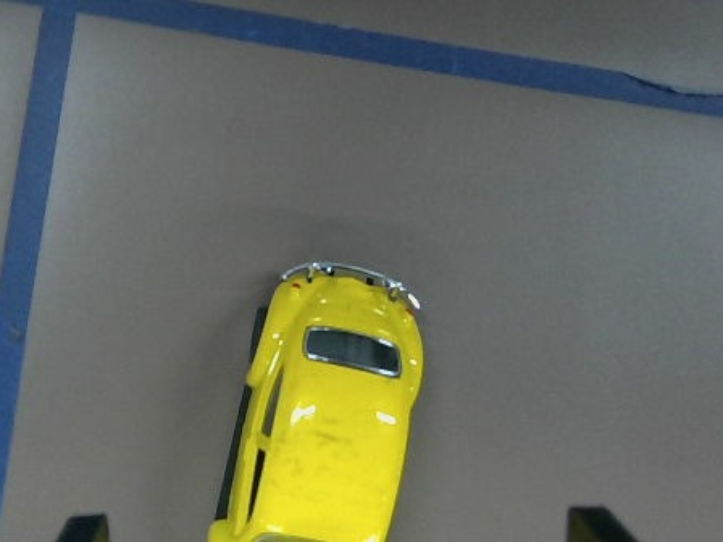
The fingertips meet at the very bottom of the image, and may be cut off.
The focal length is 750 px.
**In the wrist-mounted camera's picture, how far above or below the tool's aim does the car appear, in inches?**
Just 1.0 inches up.

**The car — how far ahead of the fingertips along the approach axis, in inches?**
Something like 1.1 inches.

